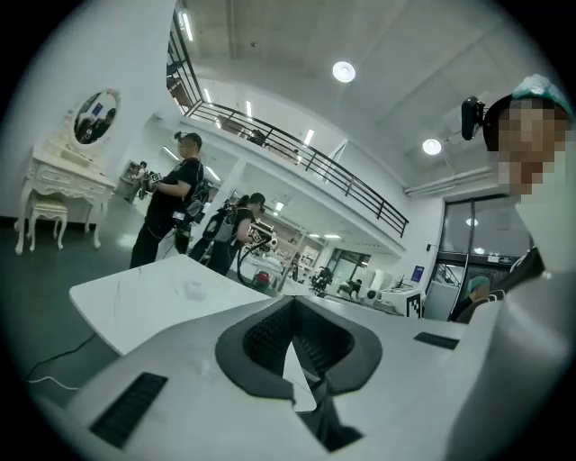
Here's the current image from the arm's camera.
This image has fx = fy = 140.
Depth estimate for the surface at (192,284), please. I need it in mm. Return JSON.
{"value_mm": 464}
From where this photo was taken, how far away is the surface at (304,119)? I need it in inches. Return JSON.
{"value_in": 158.1}
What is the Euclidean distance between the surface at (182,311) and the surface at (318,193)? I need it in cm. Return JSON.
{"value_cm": 316.7}
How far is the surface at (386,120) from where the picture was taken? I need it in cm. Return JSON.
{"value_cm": 295.8}
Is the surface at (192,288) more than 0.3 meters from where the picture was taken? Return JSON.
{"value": true}
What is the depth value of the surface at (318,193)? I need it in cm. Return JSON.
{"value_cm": 312.5}
